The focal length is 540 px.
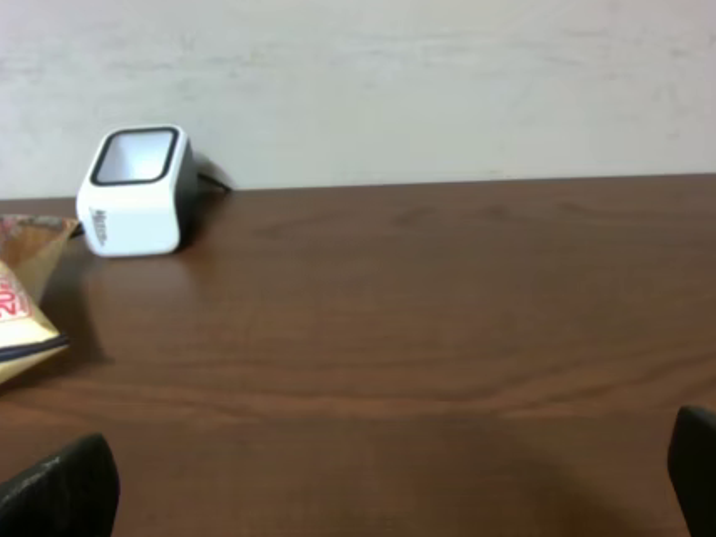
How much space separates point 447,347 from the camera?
0.364m

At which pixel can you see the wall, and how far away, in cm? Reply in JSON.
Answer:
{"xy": [517, 57], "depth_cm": 53.1}

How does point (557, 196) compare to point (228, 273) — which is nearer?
point (228, 273)

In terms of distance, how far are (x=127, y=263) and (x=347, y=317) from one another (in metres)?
0.224

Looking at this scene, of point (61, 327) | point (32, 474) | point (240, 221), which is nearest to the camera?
point (32, 474)

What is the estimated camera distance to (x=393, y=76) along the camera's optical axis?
54.7cm

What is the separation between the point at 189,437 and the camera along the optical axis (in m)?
0.314

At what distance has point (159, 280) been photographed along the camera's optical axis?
466 millimetres

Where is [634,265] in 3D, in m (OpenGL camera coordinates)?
(0.226, 0.003, -0.434)

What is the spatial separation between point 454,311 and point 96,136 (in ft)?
1.466

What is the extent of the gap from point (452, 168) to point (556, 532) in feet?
1.380

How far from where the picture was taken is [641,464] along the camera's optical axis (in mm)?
273

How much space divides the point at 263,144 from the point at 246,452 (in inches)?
14.94

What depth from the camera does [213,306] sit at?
42.8 cm

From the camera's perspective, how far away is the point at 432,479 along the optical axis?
0.907 feet

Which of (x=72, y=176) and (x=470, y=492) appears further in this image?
(x=72, y=176)

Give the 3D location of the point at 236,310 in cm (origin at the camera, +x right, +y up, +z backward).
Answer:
(-9.3, -3.2, -42.1)

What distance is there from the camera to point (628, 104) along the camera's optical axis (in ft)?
1.796
